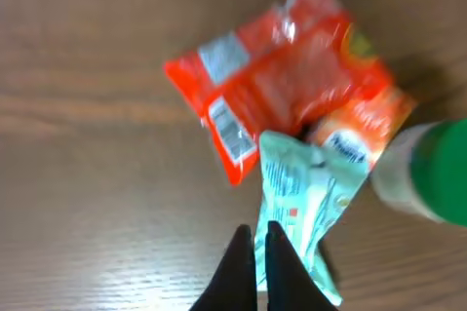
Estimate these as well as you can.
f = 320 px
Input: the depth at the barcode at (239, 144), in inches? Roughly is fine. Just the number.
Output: 9
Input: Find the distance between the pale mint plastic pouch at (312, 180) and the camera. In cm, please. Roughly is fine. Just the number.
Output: 21
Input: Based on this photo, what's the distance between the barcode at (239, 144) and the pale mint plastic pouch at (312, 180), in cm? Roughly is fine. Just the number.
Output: 6
